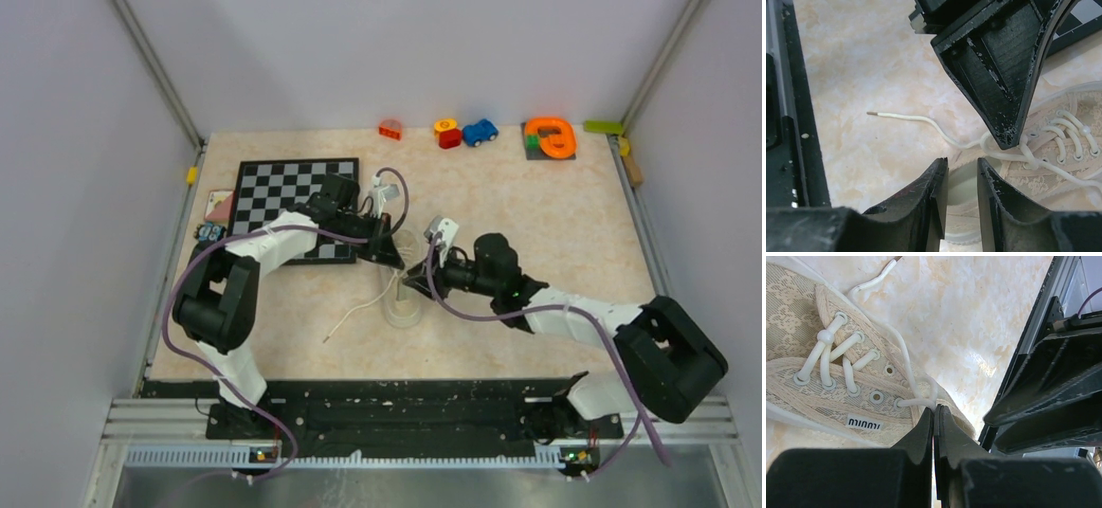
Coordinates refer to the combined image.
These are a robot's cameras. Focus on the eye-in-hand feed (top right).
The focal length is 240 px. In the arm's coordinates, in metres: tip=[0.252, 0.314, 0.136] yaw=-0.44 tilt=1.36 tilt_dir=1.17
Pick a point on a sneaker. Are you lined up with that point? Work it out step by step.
Sneaker: at (1094, 123)
Spot straight below the gripper: (973, 187)
Error right in the picture ~ 0.116 m
Error up in the picture ~ 0.063 m
Picture right, in the arm's axes = (cos(yaw), sin(yaw)) = (cos(-0.44), sin(-0.44)) = (0.905, -0.426)
Picture up, in the arm's axes = (-sin(yaw), cos(yaw)) = (0.426, 0.905)
Move = error right * picture right + error up * picture up = 0.116 * (0.905, -0.426) + 0.063 * (0.426, 0.905) = (0.132, 0.008) m
New position = tip + move = (0.252, 0.314) + (0.132, 0.008) = (0.384, 0.322) m
Length of the move = sqrt(0.132**2 + 0.008**2) = 0.132 m
Lined up (within 0.02 m)? 0.132 >= 0.02, so no
